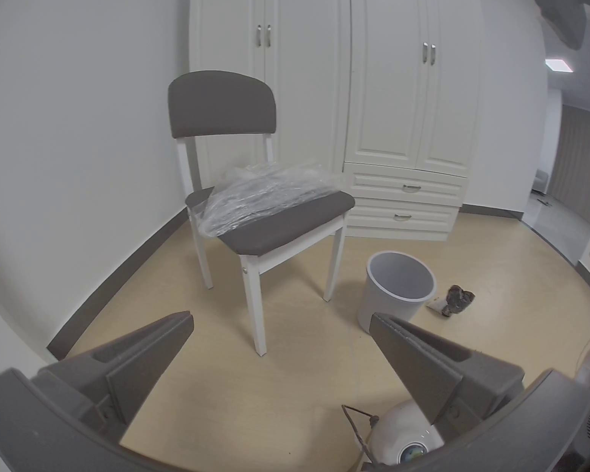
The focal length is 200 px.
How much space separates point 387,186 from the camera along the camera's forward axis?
3.223 ft

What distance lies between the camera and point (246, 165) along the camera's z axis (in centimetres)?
96.8

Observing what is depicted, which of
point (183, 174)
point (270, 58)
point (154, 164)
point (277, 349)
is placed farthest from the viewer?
point (154, 164)

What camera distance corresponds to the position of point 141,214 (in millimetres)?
816

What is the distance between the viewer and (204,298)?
0.730 meters

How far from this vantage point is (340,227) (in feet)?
1.910

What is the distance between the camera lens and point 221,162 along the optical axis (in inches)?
37.87

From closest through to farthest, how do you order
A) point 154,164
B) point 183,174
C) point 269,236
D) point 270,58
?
point 269,236
point 183,174
point 270,58
point 154,164

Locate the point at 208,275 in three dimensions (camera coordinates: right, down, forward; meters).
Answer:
(-0.348, 0.166, 0.750)

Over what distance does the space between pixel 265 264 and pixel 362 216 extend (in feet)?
2.803

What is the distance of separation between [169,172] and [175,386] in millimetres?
1089

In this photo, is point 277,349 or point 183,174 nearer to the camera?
point 183,174

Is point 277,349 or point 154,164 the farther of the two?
point 154,164

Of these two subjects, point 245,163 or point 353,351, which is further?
point 245,163

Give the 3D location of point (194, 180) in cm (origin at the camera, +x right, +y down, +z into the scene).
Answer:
(-65.2, -35.7, 114.8)

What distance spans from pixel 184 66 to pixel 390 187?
1.496 m

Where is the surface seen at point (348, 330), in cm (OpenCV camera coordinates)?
(19.3, 33.6, 65.6)

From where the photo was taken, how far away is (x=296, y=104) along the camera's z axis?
0.796m

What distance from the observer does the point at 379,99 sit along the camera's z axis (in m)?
0.758

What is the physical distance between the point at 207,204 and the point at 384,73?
0.960 metres

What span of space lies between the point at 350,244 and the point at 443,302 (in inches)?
22.50

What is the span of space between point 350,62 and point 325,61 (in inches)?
4.47

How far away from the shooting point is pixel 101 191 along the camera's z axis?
22.03 inches
